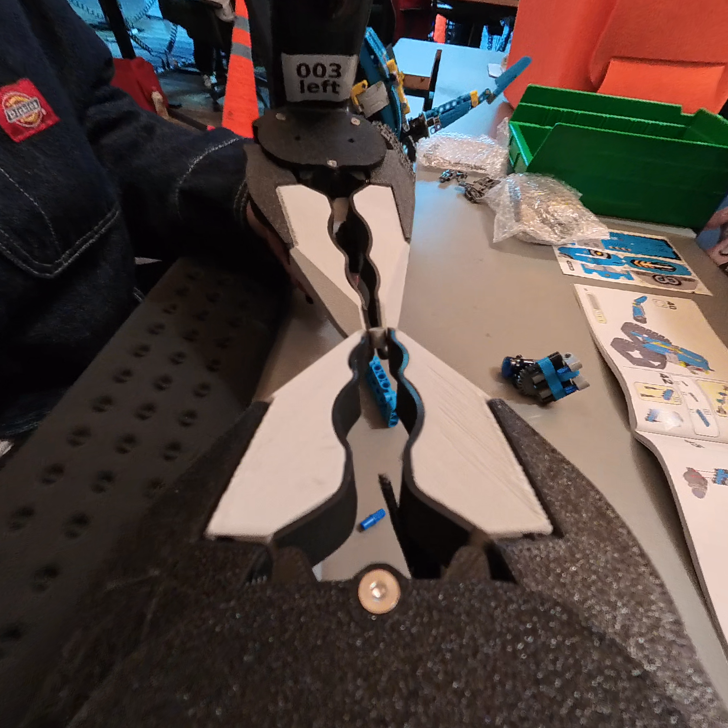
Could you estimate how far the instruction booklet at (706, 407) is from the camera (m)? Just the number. 0.250
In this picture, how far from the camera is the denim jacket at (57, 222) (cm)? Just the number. 24.0
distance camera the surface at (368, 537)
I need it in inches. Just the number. 7.7
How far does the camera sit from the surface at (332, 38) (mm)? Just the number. 173
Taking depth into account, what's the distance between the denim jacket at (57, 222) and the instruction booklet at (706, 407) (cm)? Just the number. 47.6
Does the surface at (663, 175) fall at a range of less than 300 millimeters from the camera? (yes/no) No.
